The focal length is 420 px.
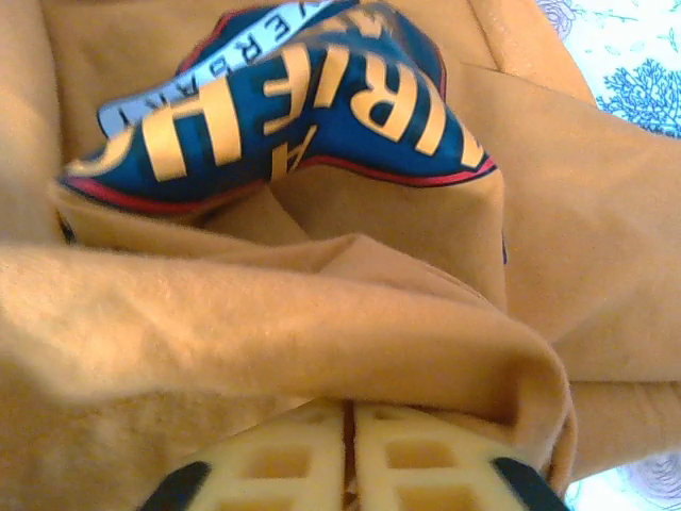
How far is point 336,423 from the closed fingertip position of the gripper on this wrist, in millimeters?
18

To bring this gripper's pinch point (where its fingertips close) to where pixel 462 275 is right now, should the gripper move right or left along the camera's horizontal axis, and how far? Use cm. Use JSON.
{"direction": "right", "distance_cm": 3.2}

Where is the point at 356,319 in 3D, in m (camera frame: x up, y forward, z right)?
(-0.011, 0.072, 0.002)

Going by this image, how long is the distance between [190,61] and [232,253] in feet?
0.404

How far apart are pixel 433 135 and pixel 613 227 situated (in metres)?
0.073

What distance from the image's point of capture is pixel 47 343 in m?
0.065

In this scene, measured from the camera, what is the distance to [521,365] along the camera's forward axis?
2.99 inches

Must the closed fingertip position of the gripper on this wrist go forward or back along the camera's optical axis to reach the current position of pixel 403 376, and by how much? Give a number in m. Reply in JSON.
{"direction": "back", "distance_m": 0.018}

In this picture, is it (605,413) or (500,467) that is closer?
(500,467)

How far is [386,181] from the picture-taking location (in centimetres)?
12.3

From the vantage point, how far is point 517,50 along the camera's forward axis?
7.24 inches

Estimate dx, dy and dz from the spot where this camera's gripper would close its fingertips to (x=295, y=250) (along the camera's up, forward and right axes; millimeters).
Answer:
(37, 1, -12)

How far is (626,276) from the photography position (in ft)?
0.406

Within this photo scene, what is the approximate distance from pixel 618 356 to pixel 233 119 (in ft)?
0.414

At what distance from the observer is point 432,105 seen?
0.109 metres

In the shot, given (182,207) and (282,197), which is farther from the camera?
(282,197)

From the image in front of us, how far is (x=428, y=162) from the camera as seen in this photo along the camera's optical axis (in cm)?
11.4

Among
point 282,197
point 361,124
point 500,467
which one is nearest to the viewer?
point 500,467

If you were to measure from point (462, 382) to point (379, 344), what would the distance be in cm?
1.8

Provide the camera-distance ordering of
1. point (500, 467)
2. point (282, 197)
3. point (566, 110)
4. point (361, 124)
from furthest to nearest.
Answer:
point (566, 110) → point (282, 197) → point (361, 124) → point (500, 467)

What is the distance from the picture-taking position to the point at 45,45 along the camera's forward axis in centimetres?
14.0

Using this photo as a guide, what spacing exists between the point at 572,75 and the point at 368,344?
17.2 cm

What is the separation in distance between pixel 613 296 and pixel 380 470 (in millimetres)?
98

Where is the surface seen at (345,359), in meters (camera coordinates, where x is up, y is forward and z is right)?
(-0.018, 0.072, 0.000)

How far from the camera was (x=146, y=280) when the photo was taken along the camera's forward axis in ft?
0.221

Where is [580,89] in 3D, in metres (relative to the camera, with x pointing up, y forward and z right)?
(0.072, 0.180, 0.104)

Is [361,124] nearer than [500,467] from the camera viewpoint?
No
